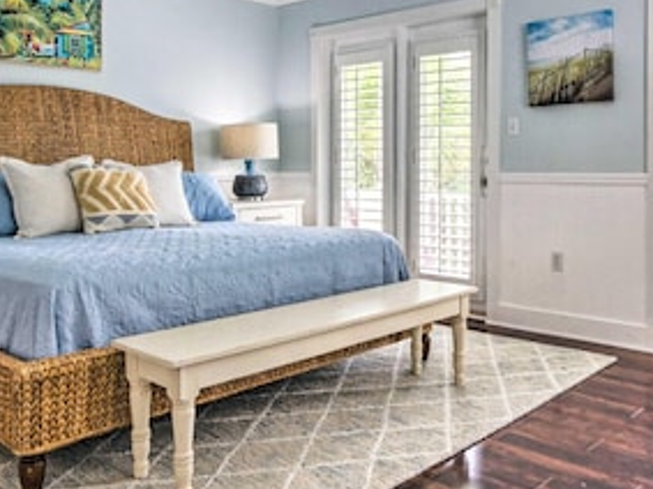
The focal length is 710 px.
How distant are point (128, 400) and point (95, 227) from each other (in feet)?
4.58

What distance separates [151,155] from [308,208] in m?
1.36

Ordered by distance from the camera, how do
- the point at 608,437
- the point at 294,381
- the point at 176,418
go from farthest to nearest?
the point at 294,381 > the point at 608,437 > the point at 176,418

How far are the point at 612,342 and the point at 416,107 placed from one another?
206cm

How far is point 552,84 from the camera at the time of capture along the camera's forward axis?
408cm

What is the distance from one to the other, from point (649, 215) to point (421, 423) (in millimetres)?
1857

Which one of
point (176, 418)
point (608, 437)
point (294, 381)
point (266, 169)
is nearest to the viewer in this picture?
point (176, 418)

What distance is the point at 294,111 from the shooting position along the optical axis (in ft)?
18.7

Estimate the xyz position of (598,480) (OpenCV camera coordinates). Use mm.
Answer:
(895, 766, 2367)

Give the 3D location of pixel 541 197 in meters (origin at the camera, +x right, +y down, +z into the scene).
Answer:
(1.31, -0.29, 4.24)

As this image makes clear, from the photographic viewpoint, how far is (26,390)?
89.1 inches

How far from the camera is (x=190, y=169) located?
515 cm

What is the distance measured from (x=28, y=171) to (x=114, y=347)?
1.67m

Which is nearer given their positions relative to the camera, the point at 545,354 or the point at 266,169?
the point at 545,354

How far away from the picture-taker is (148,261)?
2.70 meters

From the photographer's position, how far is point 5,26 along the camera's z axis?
13.9ft

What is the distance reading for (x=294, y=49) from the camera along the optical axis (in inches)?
223

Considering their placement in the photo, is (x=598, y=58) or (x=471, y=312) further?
(x=471, y=312)

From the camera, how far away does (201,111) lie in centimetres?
531

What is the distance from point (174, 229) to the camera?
147 inches

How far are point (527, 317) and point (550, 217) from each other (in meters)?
0.64

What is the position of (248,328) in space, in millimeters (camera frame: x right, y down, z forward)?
(-273, 290, 2589)

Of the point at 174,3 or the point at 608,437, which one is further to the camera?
the point at 174,3
